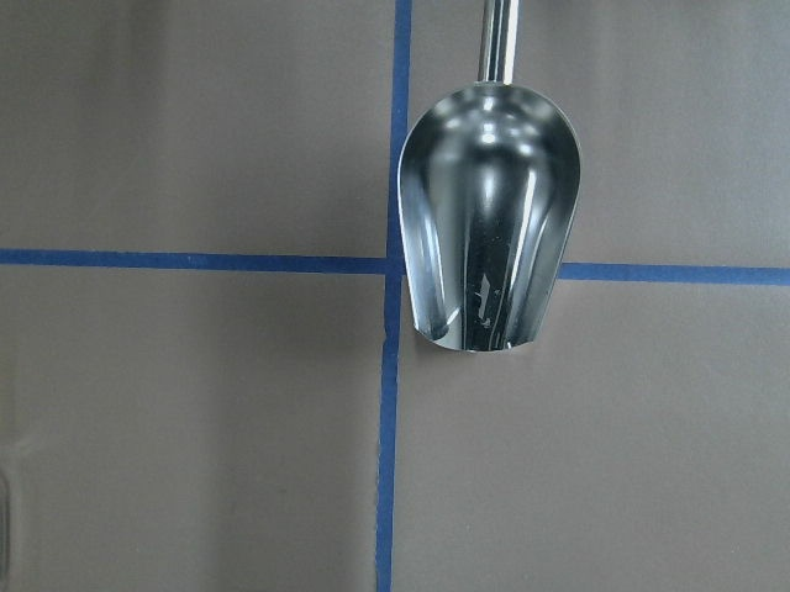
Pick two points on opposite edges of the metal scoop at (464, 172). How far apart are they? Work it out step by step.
Real span ~ 9.6 cm
Edge pixels: (399, 166), (579, 184)
Apparent span = sqrt((579 - 399)**2 + (184 - 166)**2) = 181 px
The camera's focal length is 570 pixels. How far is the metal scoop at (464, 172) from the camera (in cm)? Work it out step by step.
Depth = focal length * real span / apparent span = 570 * 9.6 / 181 = 30.2 cm
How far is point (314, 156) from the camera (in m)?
0.352
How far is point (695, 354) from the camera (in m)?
0.336
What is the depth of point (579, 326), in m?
0.340
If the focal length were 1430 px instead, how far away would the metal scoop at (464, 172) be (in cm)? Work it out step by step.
Depth = focal length * real span / apparent span = 1430 * 9.6 / 181 = 75.8 cm
